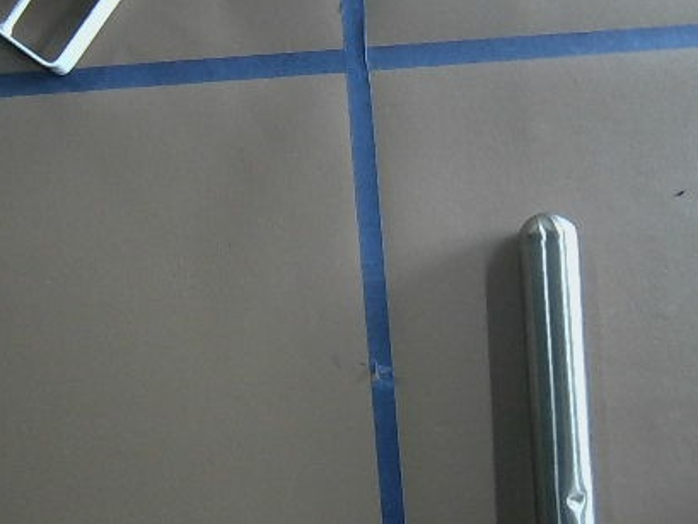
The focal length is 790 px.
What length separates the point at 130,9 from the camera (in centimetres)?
33.9

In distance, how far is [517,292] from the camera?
346 mm

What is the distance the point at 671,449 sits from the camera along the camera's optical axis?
34.8 centimetres

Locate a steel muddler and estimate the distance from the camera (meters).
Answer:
(565, 465), 0.327 meters

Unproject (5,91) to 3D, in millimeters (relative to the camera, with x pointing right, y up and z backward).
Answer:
(-143, 71, -335)

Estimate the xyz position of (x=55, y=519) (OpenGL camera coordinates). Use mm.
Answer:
(-126, -110, -332)

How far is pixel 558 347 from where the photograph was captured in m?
0.33

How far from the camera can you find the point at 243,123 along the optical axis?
34.1 cm

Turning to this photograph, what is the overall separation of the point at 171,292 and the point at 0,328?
0.07 meters

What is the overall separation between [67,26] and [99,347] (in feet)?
0.44

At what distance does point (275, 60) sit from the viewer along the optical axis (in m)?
0.34

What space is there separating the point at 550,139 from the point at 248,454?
189mm

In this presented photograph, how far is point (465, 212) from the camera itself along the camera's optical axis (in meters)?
0.34

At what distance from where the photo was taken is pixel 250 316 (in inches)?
13.35

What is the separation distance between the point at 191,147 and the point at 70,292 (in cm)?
8.0
